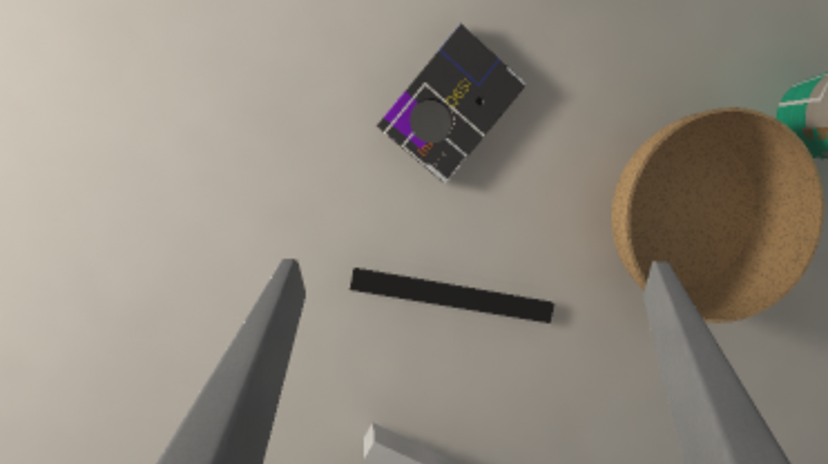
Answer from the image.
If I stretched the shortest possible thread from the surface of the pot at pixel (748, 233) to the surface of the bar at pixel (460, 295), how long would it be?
42mm
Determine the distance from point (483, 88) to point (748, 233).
171mm
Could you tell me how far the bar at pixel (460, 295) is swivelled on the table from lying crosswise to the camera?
11 degrees
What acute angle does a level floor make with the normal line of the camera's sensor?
82 degrees
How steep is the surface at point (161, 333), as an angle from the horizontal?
0 degrees
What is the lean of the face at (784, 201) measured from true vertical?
17 degrees
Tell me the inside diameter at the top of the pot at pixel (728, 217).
102mm
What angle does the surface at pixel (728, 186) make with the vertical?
90 degrees
